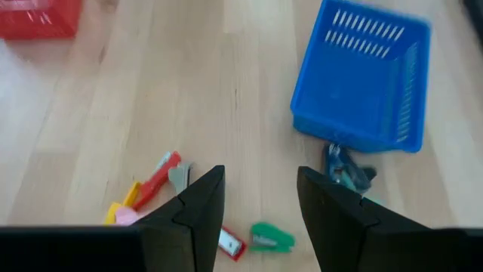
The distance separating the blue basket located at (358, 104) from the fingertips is 0.214 metres.
